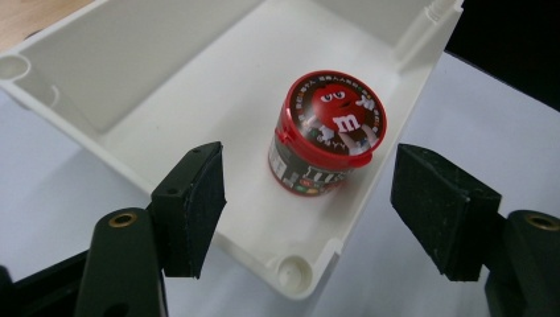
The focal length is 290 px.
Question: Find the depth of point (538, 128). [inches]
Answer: Roughly 12.0in from the viewpoint.

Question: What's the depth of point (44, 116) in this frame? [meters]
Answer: Maybe 0.134m.

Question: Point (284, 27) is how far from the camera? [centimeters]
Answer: 31.0cm, roughly.

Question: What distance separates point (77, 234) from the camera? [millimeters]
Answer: 190mm, roughly.

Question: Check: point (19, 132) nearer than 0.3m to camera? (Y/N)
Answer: Y

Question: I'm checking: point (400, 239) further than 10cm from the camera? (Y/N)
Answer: Y

